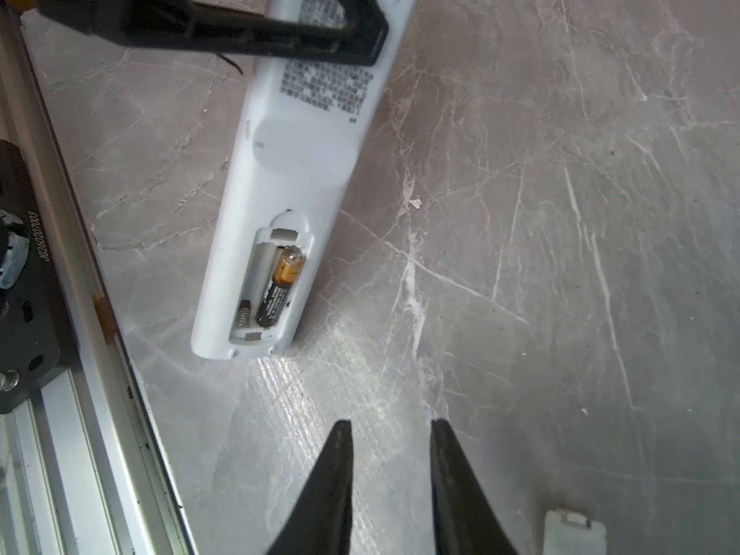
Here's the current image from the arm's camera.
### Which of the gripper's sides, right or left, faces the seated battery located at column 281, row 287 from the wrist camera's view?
left

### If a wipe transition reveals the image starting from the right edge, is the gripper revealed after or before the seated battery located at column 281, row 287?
before

